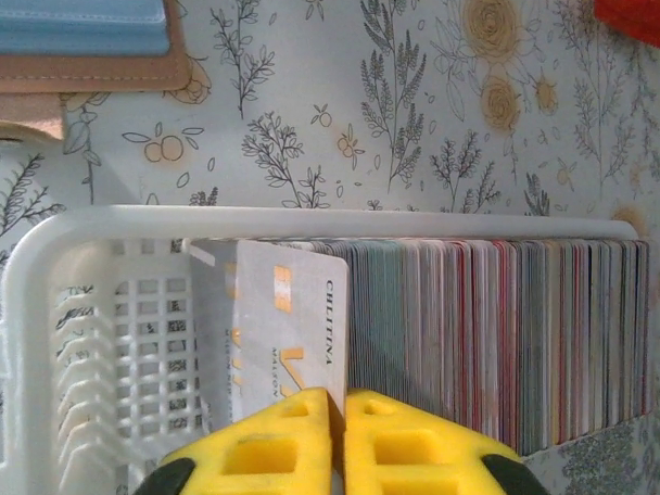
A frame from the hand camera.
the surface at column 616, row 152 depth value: 27.4 cm
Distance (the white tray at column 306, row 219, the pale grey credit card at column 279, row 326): 3.9 cm
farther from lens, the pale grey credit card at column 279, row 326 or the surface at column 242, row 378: the surface at column 242, row 378
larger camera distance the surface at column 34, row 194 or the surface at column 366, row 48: the surface at column 366, row 48
